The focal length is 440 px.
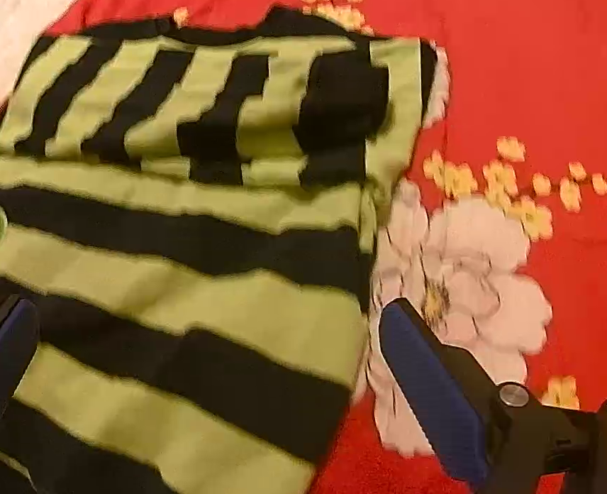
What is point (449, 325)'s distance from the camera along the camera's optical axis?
0.227m

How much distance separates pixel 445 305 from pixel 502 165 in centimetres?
11.9

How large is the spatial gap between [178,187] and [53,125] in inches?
5.64

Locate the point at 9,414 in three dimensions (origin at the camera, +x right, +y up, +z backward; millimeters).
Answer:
(-171, -112, -209)

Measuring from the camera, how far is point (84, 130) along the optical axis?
0.317 m

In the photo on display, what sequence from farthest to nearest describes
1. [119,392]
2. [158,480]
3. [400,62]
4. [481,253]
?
[400,62]
[481,253]
[119,392]
[158,480]

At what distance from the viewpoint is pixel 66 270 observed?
268 mm

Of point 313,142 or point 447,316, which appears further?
point 313,142

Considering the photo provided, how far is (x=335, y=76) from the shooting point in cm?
29.1

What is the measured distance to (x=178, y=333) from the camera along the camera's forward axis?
9.30 inches

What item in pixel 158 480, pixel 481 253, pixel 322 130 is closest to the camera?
pixel 158 480

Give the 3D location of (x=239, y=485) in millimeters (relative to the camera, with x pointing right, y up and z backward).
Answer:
(-24, -114, -183)

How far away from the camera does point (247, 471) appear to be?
0.186m

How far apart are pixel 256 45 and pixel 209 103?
95mm

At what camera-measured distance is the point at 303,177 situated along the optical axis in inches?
10.71

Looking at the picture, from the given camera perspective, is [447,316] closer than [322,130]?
Yes

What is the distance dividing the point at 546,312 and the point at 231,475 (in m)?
0.187

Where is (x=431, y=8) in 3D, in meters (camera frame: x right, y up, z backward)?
(0.144, 0.235, -0.388)

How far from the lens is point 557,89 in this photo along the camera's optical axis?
1.034 ft

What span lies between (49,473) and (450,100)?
0.376 m

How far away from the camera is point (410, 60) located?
326mm

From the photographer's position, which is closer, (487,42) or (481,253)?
(481,253)

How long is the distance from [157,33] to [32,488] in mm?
432
